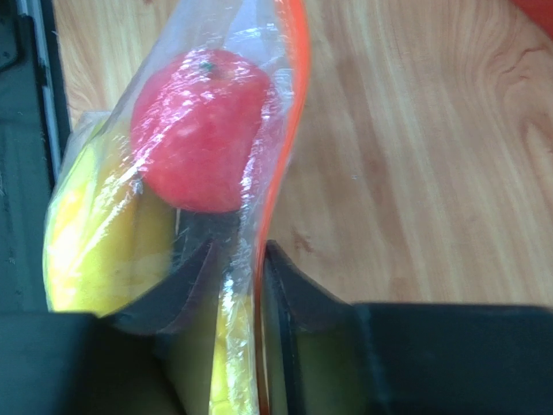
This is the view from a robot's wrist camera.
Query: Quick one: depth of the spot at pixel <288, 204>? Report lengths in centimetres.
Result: approximately 28.1 centimeters
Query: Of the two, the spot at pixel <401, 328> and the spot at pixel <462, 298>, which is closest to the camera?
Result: the spot at pixel <401, 328>
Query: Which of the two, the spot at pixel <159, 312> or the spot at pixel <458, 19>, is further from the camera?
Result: the spot at pixel <458, 19>
